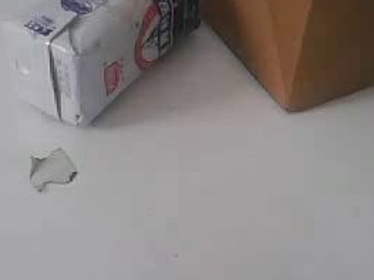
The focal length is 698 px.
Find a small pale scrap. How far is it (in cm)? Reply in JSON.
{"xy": [51, 171], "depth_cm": 30.9}
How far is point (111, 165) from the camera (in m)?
0.314
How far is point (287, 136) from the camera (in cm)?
33.7
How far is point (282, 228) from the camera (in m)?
0.295
